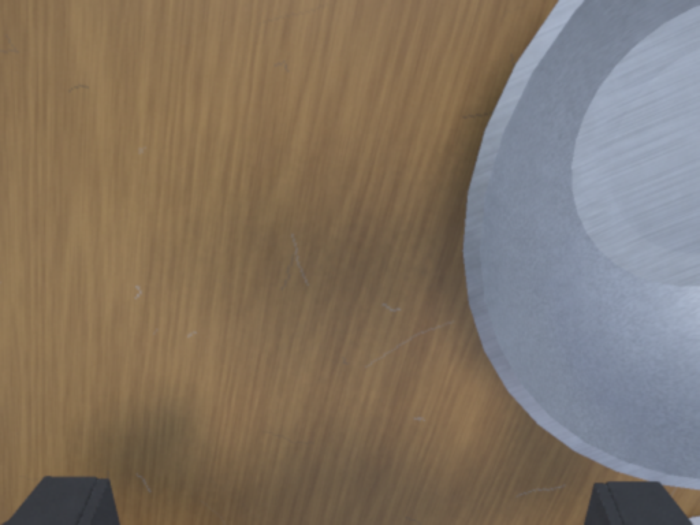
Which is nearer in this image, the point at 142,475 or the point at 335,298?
the point at 335,298

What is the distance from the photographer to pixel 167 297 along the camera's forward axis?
17.7 cm

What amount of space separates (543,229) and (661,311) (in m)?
0.041

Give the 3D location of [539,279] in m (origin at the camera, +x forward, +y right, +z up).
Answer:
(0.154, 0.043, -0.004)

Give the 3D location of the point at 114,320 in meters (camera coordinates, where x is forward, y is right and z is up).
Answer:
(0.181, -0.063, -0.015)

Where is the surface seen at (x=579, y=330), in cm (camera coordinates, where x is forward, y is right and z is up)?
(15.9, 5.4, -1.6)

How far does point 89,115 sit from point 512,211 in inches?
3.83

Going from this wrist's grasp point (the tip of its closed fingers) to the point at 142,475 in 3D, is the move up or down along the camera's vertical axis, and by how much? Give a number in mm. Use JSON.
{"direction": "down", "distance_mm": 22}

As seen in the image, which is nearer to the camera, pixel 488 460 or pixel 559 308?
pixel 559 308

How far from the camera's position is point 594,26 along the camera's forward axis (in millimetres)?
129

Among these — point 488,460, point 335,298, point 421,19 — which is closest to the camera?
point 421,19

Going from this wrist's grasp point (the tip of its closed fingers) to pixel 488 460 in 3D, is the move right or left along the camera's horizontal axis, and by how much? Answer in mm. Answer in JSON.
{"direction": "right", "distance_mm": 41}

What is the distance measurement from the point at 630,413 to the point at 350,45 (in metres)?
0.104

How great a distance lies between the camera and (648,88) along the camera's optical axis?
14.7cm

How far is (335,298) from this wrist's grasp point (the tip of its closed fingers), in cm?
6.7

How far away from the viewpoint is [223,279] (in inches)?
6.87

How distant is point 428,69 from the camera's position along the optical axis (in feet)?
0.491

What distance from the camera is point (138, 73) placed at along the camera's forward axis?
151 millimetres

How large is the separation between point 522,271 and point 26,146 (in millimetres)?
118

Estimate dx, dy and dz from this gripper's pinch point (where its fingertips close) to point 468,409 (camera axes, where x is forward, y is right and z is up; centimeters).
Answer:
(7.5, 3.4, 0.0)

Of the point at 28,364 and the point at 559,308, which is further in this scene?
the point at 28,364

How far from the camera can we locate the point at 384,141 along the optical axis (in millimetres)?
157

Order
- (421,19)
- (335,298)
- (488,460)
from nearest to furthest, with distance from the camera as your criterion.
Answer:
1. (421,19)
2. (335,298)
3. (488,460)

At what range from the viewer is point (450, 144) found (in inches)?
6.20

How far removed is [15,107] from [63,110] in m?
0.011

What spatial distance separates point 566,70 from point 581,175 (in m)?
0.030

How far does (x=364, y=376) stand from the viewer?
0.618ft
